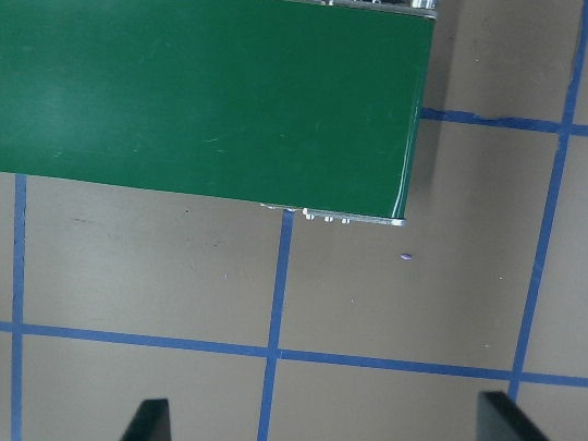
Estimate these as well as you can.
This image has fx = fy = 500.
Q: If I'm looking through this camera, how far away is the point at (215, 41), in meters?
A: 0.365 meters
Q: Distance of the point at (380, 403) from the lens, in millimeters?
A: 498 millimeters
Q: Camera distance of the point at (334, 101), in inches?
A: 14.7 inches
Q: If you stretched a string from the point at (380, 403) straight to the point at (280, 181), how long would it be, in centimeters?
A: 25.9 centimeters
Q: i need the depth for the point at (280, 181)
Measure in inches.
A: 15.0 inches
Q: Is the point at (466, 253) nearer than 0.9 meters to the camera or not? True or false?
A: true
